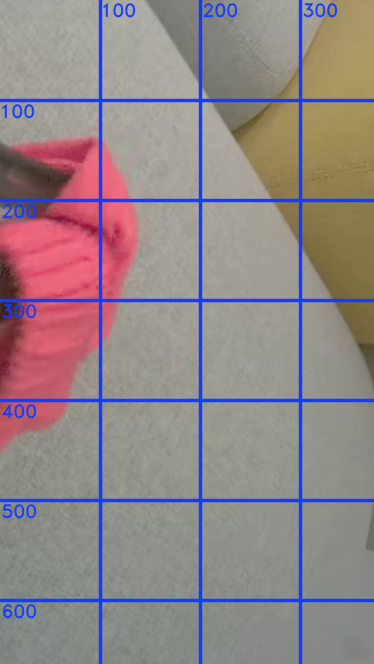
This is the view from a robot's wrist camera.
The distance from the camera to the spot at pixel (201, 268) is 290 mm.
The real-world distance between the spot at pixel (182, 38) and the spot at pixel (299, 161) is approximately 164 mm.
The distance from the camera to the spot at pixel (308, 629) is 405 mm.
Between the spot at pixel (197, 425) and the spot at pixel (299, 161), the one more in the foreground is the spot at pixel (197, 425).
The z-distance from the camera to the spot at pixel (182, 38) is 405 mm.
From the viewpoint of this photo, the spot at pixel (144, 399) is 252 mm away.
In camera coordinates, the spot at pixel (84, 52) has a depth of 218 mm.
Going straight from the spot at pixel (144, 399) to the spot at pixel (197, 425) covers 48 mm.
